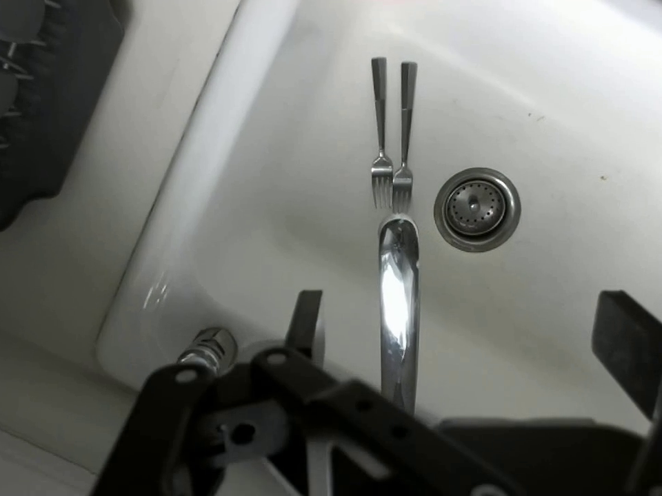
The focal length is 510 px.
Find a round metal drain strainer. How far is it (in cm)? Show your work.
Pixel: (475, 207)
Edges: (446, 208), (504, 208)
Size in the image = 504 − 446 = 58 px
Actual size ≈ 7.7 cm
Distance = focal length × actual size / size in the image = 510 × 7.7 / 58 = 67.7 cm
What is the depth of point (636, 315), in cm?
13.8
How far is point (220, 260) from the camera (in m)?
0.567
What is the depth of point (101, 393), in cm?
53.3
